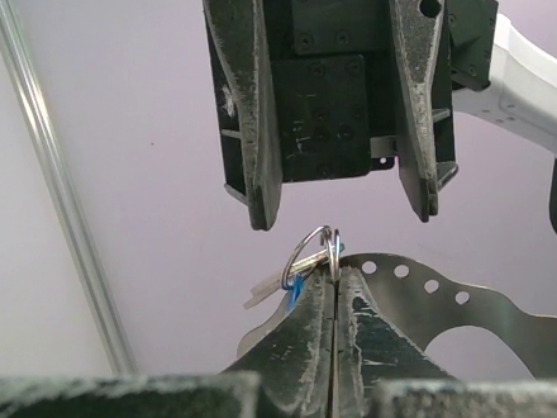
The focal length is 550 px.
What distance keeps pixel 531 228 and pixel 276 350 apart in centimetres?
74.7

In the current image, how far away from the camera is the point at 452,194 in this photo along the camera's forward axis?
773 mm

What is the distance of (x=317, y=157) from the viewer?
22.7 centimetres

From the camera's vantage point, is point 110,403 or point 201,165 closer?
point 110,403

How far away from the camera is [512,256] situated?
29.85 inches

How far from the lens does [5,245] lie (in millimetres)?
879

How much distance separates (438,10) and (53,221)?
903 mm

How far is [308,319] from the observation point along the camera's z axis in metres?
0.104

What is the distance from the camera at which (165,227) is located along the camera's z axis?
3.130 ft

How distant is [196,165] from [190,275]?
0.627 feet

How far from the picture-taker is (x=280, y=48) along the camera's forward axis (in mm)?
224

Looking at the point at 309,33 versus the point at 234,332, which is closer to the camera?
the point at 309,33

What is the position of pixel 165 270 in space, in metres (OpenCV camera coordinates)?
(-0.192, 0.107, 0.971)

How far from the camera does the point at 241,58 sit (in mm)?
183

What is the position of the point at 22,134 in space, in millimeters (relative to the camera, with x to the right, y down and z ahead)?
(-419, -123, 955)

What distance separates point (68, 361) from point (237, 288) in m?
0.299

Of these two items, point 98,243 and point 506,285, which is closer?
point 506,285
